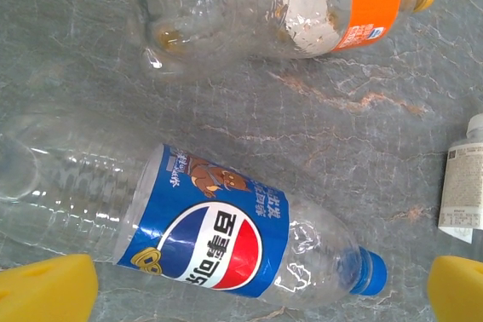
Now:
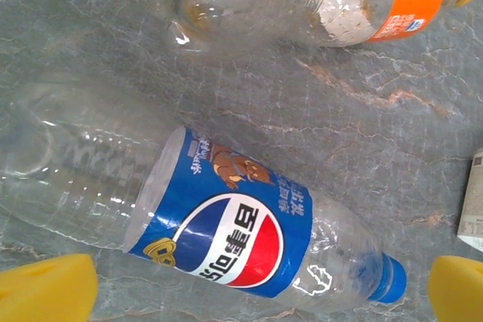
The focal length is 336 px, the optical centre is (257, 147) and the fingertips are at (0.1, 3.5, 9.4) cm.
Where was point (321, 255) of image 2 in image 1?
[302, 255]
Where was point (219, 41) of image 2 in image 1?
[190, 63]
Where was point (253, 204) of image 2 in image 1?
[230, 211]
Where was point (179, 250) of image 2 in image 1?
[164, 258]
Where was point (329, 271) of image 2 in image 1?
[307, 268]
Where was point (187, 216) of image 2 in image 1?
[169, 226]
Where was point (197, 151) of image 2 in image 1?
[175, 165]
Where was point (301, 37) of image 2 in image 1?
[269, 52]
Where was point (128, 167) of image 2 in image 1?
[110, 185]
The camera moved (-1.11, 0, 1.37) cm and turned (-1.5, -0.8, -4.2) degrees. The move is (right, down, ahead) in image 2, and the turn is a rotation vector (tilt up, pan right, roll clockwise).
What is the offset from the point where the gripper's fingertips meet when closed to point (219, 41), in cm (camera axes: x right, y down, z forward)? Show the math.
Match in image 1: (190, 63)
Lens distortion: small
With the camera's turn undone = (190, 63) rotated by (1.5, 0.8, 4.2) degrees = (201, 49)
Parallax in x = 201 - 219 = -18 px
Pixels from centre = 201 - 257 = -56 px
Depth = (focal length * move right - pixels from centre * move ahead) / parallax = (336 * (-1.11) - (-56) * 1.37) / (-18) = (-372.96 - (-76.72)) / (-18) = -296.24 / (-18) = 16.5 cm
Right of the camera = (x - centre x) * depth / focal length = (219 - 257) * 16.5 / 336 = -1.9 cm
Down from the camera = (y - centre y) * depth / focal length = (41 - 147) * 16.5 / 336 = -5.2 cm
From the fingertips = (right, down, depth) - fingertips = (-1.9, -5.2, 16.5) - (0.1, 3.5, 9.4) = (-2.0, -8.7, 7.1) cm
Between the fingers? no
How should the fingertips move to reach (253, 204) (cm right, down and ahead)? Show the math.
Match in image 1: (230, 211)
Lens distortion: small
With the camera's turn undone = (230, 211) rotated by (1.5, 0.8, 4.2) degrees = (231, 200)
Parallax in x = 231 - 253 = -22 px
Pixels from centre = 231 - 257 = -26 px
Depth = (focal length * move right - pixels from centre * move ahead) / parallax = (336 * (-1.11) - (-26) * 1.37) / (-22) = (-372.96 - (-35.62)) / (-22) = -337.34 / (-22) = 15.3 cm
Right of the camera = (x - centre x) * depth / focal length = (253 - 257) * 15.3 / 336 = -0.2 cm
Down from the camera = (y - centre y) * depth / focal length = (204 - 147) * 15.3 / 336 = 2.6 cm
From the fingertips = (right, down, depth) - fingertips = (-0.2, 2.6, 15.3) - (0.1, 3.5, 9.4) = (-0.3, -0.9, 5.9) cm
Between the fingers? no
